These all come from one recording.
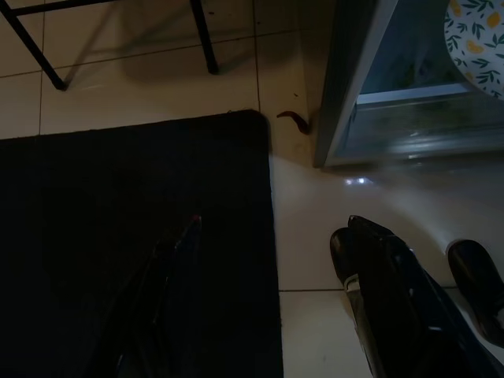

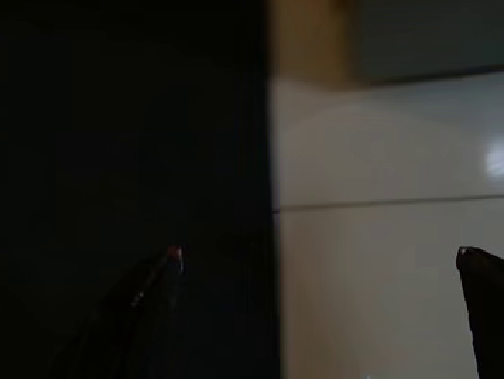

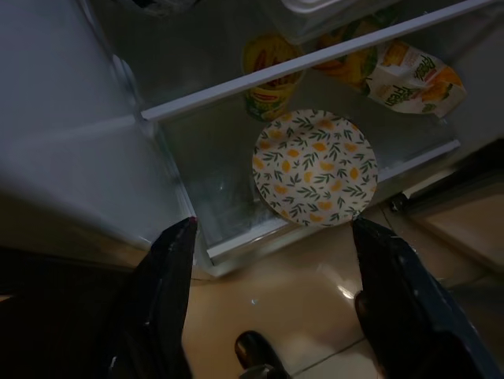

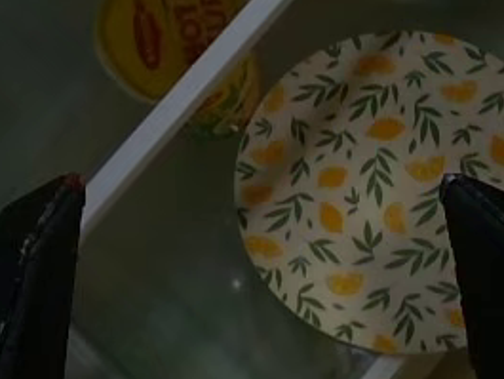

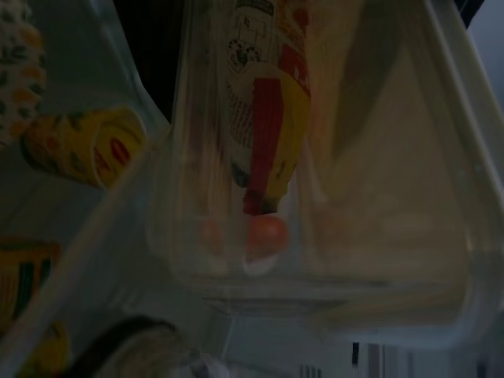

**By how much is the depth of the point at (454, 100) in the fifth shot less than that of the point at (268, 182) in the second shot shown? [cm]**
64.9

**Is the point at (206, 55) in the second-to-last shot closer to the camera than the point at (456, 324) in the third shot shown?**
Nope

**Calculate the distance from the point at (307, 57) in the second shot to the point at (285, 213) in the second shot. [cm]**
23.1

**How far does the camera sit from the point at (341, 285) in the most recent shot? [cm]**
6.9

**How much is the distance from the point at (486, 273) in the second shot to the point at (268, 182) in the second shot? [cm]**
62.7

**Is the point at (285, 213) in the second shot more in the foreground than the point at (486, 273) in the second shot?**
Nope

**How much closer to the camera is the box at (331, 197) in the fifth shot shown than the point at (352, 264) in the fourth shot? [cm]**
23.0

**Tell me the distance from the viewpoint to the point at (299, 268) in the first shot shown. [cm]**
61.0

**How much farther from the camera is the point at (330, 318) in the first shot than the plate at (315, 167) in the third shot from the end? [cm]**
25.2

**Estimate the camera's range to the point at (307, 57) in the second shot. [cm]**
78.5

